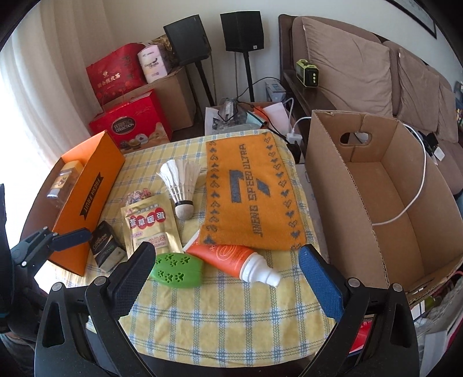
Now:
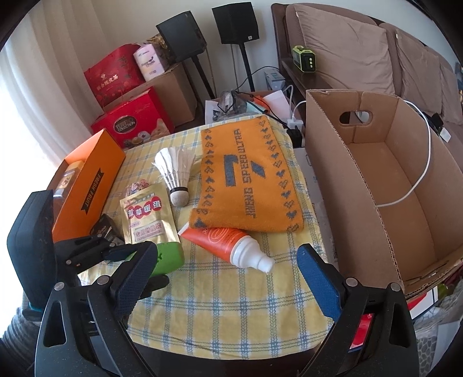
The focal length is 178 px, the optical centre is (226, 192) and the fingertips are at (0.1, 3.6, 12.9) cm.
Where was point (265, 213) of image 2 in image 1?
[271, 232]
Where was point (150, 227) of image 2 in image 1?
[154, 238]
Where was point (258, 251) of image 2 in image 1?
[266, 267]
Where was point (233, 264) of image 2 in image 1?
[240, 279]
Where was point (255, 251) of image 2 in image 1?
[263, 267]
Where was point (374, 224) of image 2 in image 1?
[369, 242]
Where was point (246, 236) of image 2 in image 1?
[254, 253]
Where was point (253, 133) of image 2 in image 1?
[258, 149]
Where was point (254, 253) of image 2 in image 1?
[262, 269]
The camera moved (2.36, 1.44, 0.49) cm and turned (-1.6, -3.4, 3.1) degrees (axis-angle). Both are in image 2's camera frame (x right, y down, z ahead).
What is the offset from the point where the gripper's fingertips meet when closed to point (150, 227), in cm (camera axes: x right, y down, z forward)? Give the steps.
In image 1: (154, 238)
Lens distortion: small
Without the rotation = (154, 238) rotated by (1.6, 3.4, -3.1) degrees = (169, 235)
Shift in x = 169 - 150 = 19 px
Pixels from centre = 169 - 226 = -57 px
Depth = (focal length * move right - pixels from centre * move ahead) / shift = (178 * 2.36 - (-57) * 0.49) / 19 = (420.08 - (-27.93)) / 19 = 448.01 / 19 = 23.6 cm
Right of the camera ~ -10.9 cm
Down from the camera ~ 5.0 cm
From the fingertips = (right, down, depth) - fingertips = (-10.9, 5.0, 23.6) - (0.1, 3.6, 12.9) = (-11.0, 1.4, 10.7) cm
Between the fingers? no
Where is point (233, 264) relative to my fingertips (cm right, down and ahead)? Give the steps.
In image 1: (240, 279)
Lens distortion: too large to triangulate
Estimated depth ~ 17.0 cm
Right of the camera ~ 0.6 cm
Down from the camera ~ 7.3 cm
From the fingertips = (right, down, depth) - fingertips = (0.6, 7.3, 17.0) - (0.1, 3.6, 12.9) = (0.5, 3.7, 4.1) cm
Between the fingers? no
